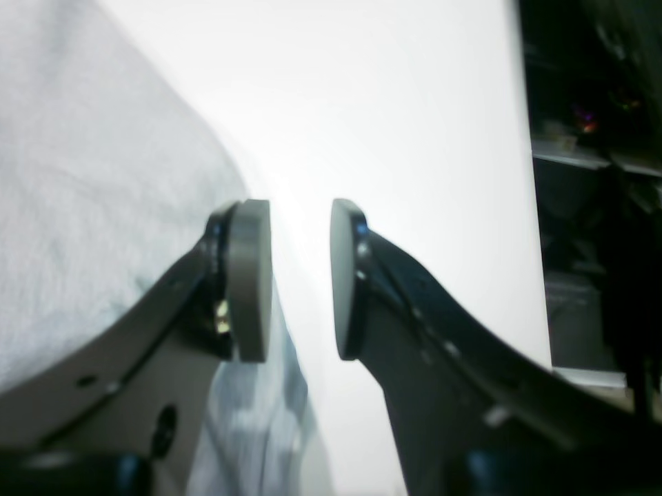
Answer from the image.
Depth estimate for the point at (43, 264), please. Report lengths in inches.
~8.8 inches
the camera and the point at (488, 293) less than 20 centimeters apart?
no
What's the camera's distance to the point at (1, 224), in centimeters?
~22.1 centimeters
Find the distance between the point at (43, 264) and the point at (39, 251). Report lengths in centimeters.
~0.9 centimeters
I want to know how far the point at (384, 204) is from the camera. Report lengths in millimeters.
~300 millimeters
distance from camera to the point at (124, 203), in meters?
~0.246 meters
